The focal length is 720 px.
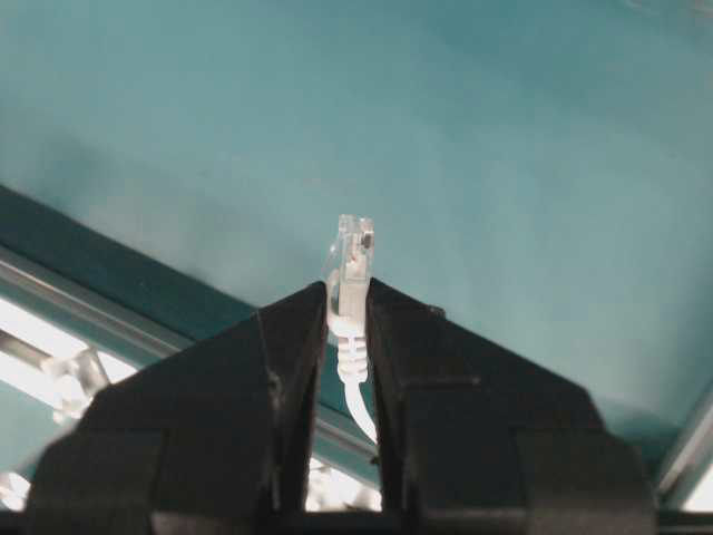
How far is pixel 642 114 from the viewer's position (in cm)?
20.4

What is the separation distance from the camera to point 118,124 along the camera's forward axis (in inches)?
9.59

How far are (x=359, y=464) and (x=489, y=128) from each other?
0.362ft

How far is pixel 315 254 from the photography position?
9.37 inches

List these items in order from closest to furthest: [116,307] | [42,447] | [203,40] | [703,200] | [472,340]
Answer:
[472,340] → [703,200] → [203,40] → [116,307] → [42,447]

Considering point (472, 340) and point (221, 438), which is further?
point (472, 340)

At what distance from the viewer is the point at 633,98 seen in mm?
203

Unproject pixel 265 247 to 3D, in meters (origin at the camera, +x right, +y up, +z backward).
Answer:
(-0.029, 0.010, -0.242)

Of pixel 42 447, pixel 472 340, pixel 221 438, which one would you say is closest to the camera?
pixel 221 438

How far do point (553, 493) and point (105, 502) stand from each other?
0.140 ft

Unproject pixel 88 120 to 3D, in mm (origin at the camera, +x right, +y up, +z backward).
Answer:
(-90, 53, -246)

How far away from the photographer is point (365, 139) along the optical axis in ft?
0.737

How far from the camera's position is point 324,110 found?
22.5 cm

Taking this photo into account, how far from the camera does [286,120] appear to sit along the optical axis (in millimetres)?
229

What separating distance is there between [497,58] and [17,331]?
17.5cm

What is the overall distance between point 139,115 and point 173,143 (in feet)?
0.048

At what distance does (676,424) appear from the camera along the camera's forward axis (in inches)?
8.74

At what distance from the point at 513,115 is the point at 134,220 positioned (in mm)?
132

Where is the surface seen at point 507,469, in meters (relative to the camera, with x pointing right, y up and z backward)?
(0.016, -0.019, -0.073)

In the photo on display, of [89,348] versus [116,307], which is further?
[116,307]

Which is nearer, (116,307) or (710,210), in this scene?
(710,210)

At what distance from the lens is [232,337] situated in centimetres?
10.7
